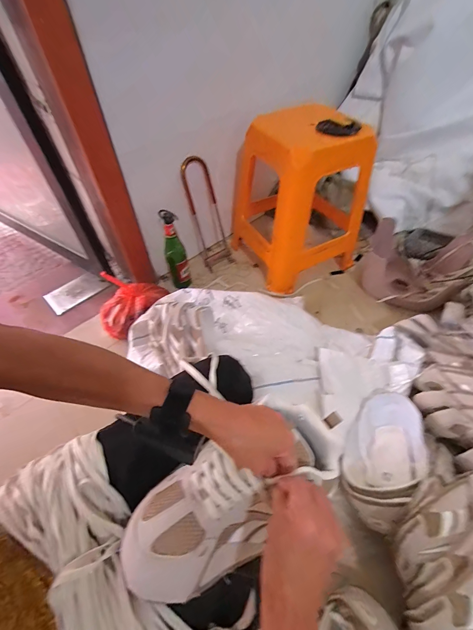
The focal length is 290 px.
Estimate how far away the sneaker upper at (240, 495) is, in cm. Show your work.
Endpoints: (128, 587), (321, 422)
True size ≈ 29.4 cm
Apparent size = √((321 - 128)² + (587 - 422)²) = 254 px
Distance = focal length · true size / apparent size = 290 · 29.4 / 254 = 33.6 cm
